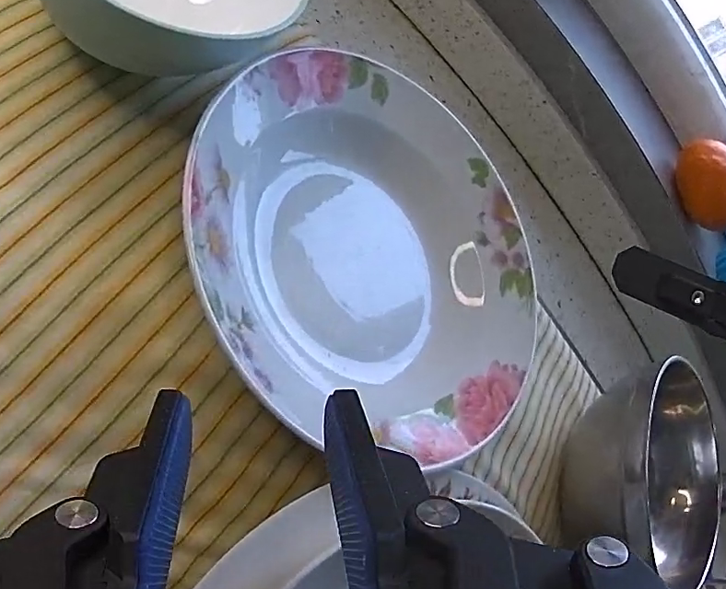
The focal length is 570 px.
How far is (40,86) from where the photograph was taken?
0.571ft

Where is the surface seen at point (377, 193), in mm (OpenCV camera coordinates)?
(7, -47, 262)

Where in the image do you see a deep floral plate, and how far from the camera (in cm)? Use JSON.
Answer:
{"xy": [355, 264], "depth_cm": 24.5}

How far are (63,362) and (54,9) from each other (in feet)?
0.384

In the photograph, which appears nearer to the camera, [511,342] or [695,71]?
[511,342]

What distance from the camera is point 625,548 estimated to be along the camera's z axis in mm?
71

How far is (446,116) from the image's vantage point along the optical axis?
27.0 cm

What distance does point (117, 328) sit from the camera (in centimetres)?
17.4

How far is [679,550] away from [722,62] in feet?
1.362

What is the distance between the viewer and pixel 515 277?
0.894 ft

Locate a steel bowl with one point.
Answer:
(649, 475)

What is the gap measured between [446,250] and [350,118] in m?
0.079

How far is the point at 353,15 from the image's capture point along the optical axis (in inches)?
13.79

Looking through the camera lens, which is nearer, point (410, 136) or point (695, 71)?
point (410, 136)

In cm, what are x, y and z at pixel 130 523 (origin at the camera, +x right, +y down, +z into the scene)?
(-3.3, 3.5, 7.4)

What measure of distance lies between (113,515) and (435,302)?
20.9 cm

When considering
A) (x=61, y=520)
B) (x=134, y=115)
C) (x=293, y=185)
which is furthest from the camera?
(x=293, y=185)

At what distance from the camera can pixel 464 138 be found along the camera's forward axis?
27.5cm

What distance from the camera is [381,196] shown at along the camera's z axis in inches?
10.39
